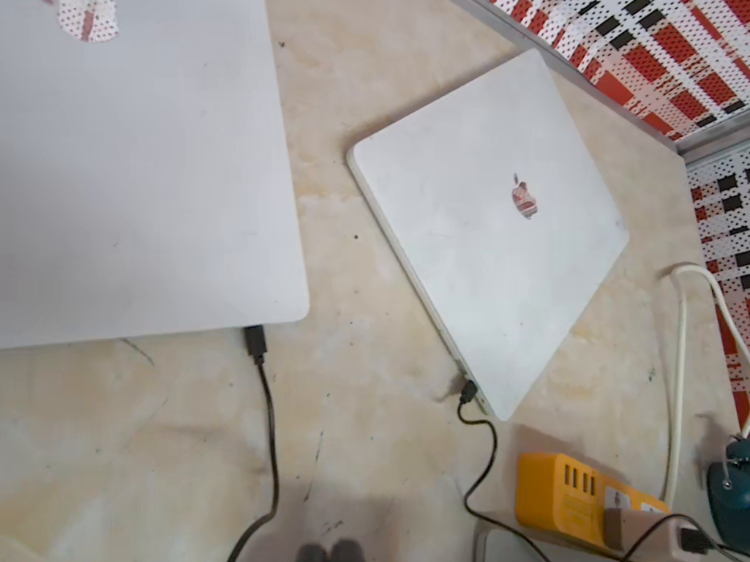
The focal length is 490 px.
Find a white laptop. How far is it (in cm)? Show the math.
Pixel: (481, 183)
Opposite edges: (438, 99), (567, 334)
Size in the image = √((567 − 438)² + (334 − 99)²) = 268 px
Actual size ≈ 21.1 cm
Depth = focal length × actual size ÷ size in the image = 490 × 21.1 ÷ 268 = 38.6 cm
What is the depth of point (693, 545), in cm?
31.8
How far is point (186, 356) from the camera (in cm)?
25.0
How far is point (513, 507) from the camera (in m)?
0.356
